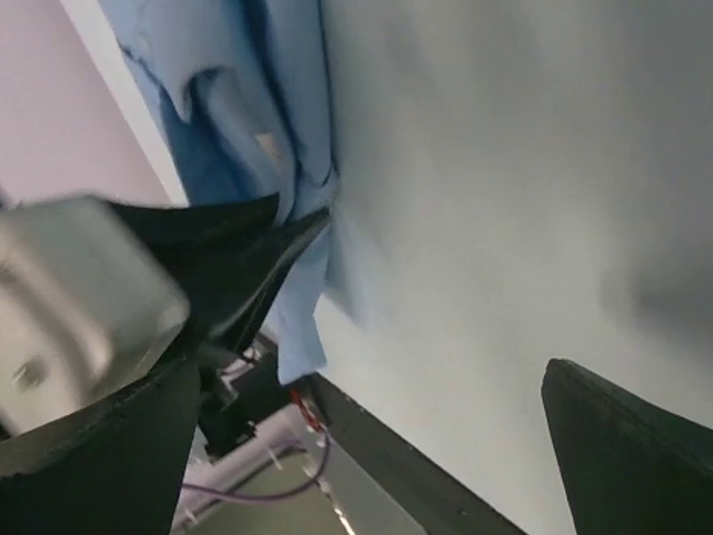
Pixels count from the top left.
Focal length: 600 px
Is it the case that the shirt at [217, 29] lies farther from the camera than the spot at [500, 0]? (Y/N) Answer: Y
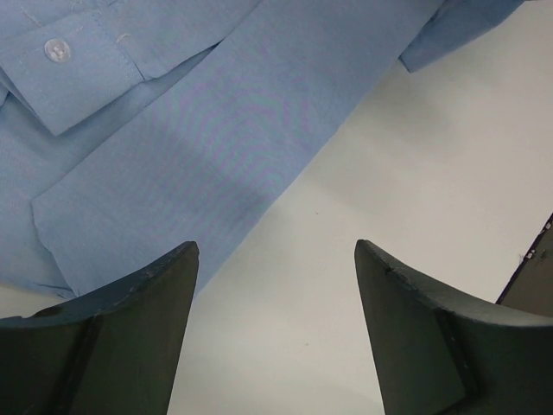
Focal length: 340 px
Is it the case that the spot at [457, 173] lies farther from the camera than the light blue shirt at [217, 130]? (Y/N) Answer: Y
